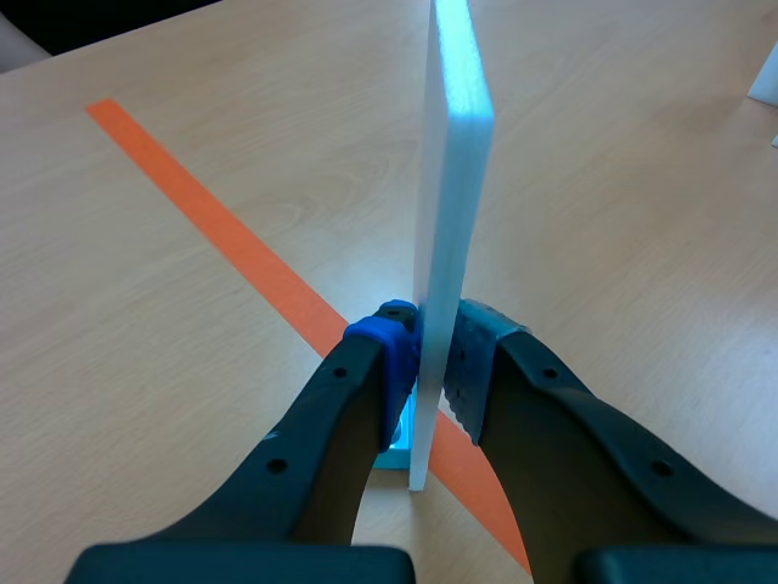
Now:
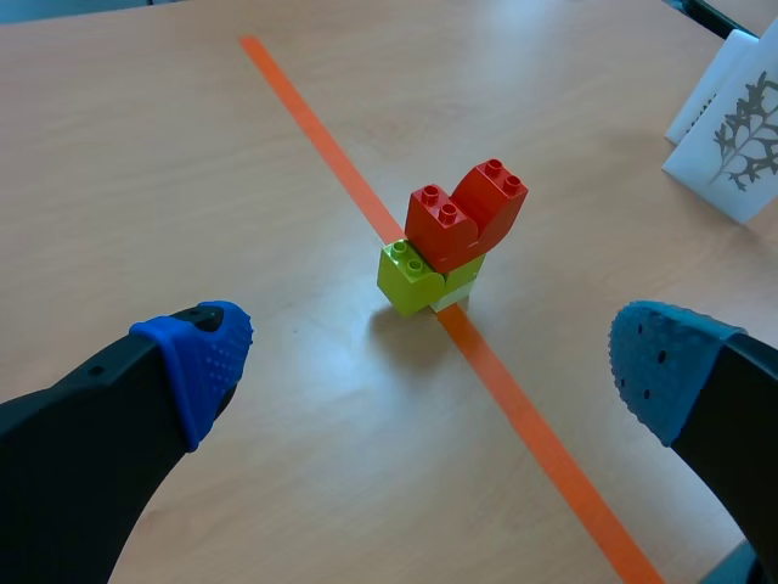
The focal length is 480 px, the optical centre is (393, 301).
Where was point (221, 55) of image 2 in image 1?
[60, 138]
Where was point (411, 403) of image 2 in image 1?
out of view
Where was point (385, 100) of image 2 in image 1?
[322, 143]
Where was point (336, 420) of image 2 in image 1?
out of view
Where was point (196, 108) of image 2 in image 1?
[17, 235]
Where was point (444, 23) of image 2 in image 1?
[380, 17]
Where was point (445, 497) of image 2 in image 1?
out of view
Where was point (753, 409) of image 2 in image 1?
on the gripper
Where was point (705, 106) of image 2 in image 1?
out of view
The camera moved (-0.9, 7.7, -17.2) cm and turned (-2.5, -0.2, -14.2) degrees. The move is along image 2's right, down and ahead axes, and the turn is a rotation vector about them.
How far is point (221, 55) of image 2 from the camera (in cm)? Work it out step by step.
Same point in image 1: (60, 138)
Lens distortion: small
With the camera's turn undone = (60, 138) rotated by (2.5, 0.2, 14.2) degrees = (110, 36)
Parallax in x = 110 - 221 = -111 px
Pixels from centre = 110 - 393 = -283 px
Depth = (focal length · move right - pixels from centre · move ahead) / parallax = (480 · (-0.9) - (-283) · (-17.2)) / (-111) = (-432 - 4867.6) / (-111) = -5299.6 / (-111) = 47.7 cm
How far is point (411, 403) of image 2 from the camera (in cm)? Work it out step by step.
Same point in image 1: out of view, so can't triangulate
Estimated depth ≈ 29.7 cm
